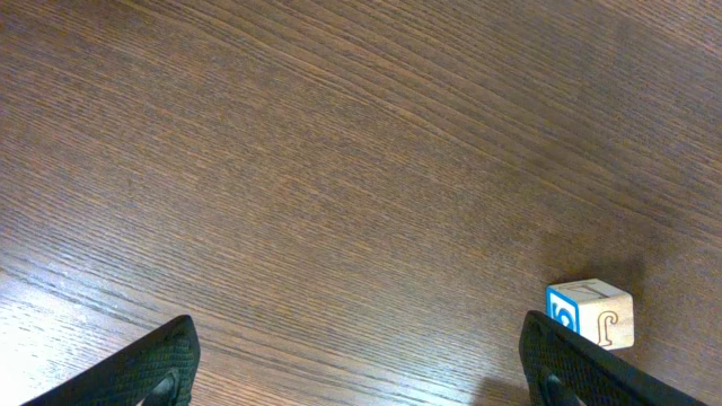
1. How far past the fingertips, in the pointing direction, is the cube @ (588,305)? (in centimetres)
7.9 centimetres
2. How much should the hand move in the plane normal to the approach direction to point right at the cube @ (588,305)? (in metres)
right: 0.120 metres, down: 0.060 metres
